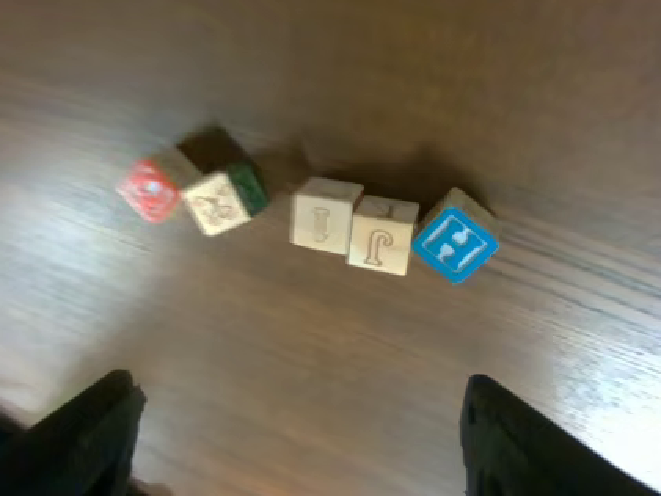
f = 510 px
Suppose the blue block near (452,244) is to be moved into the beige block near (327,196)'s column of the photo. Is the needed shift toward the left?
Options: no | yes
yes
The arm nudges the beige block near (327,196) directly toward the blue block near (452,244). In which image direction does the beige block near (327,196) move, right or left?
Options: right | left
right
